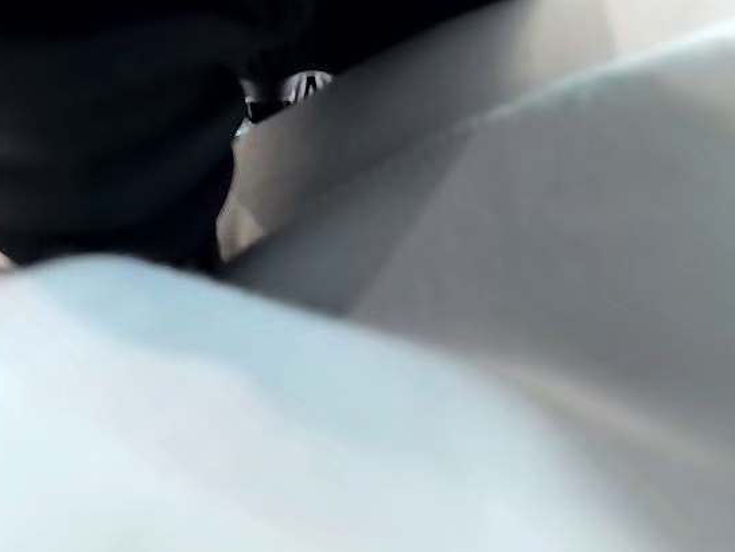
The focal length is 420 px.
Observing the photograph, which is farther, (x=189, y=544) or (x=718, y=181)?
(x=718, y=181)

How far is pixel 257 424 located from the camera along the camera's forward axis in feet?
0.241

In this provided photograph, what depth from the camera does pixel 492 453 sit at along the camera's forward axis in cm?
7.5

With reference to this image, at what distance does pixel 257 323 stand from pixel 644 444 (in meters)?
0.075

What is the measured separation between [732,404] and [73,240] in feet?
0.414

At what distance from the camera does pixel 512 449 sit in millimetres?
75

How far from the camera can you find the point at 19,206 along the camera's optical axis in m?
0.071

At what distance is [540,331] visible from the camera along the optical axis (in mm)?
88

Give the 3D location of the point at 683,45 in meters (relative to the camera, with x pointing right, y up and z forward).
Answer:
(0.069, 0.050, 0.100)

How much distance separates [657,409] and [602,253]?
0.102 ft

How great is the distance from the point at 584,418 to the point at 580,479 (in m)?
0.012

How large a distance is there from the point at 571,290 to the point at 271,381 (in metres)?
0.063

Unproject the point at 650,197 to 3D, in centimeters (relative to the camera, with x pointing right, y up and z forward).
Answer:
(5.7, 1.6, 9.1)

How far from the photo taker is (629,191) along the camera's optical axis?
0.302 ft

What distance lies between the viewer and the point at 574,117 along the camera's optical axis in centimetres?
10.0

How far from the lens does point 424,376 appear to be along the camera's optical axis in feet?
0.273

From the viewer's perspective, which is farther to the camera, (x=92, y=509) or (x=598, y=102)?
(x=598, y=102)

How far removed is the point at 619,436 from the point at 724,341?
25 mm

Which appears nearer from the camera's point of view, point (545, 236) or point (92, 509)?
point (92, 509)

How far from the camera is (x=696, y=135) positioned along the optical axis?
93 mm

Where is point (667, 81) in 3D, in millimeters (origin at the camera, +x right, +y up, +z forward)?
(64, 41, 97)
